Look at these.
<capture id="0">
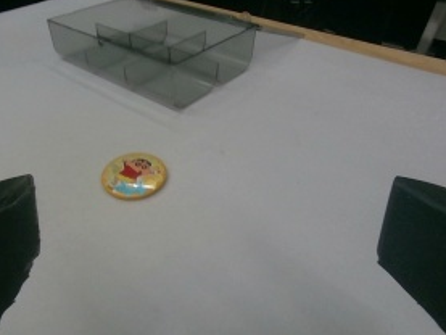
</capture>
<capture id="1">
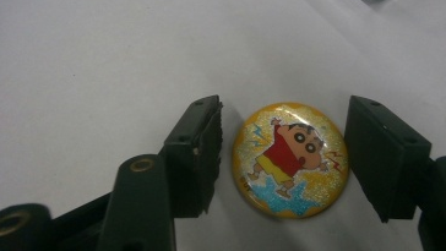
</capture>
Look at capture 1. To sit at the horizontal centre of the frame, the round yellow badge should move left.
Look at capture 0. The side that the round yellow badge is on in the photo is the left.
